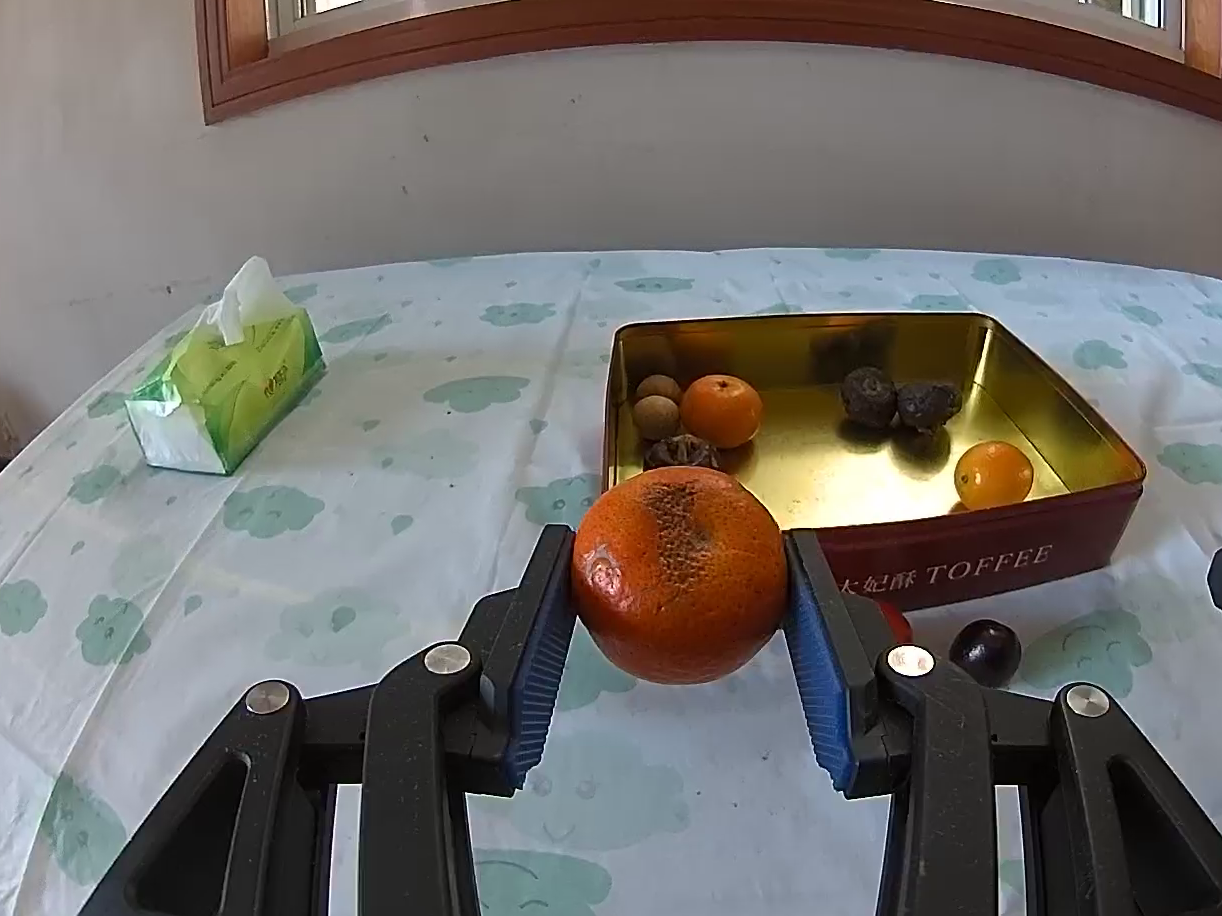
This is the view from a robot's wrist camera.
**Question:** Can I get the width of the large orange seen at column 681, row 579 (cm)? Roughly is fine. Leave out the unit.
**Answer:** 4

**Question:** what depth is the large orange seen at column 681, row 579 at
[cm] Roughly is fine. Leave out the unit.
**Answer:** 10

**Question:** How far apart, point to point, are the large orange seen at column 681, row 579 and the green tissue pack seen at column 248, row 358 (cm)? Roughly is fine. Leave out the unit.
**Answer:** 37

